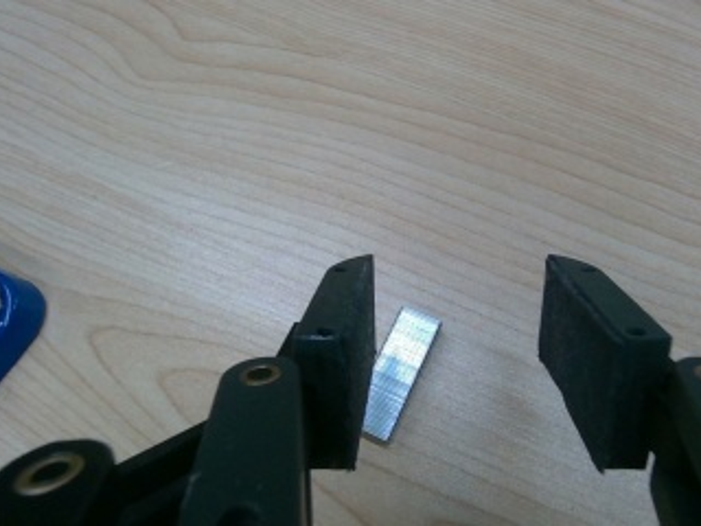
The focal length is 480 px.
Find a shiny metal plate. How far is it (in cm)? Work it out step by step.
Position in the image: (412, 334)
Edge pixels: (368, 434), (422, 312)
Span in the image = sqrt((422 - 368)^2 + (434 - 312)^2) = 133 px
Physical span ≈ 3.6 cm
Distance from the camera = focal length * physical span / span in the image = 480 * 3.6 / 133 = 13.0 cm
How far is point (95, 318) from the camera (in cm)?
14.8
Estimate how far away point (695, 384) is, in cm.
6.4
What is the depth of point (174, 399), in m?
0.136
